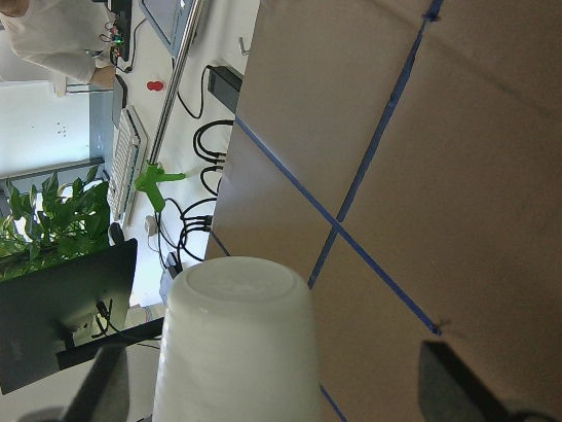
**Question:** Robot, how far are your fingertips from the white IKEA cup?
**Answer:** That's about 0.018 metres.

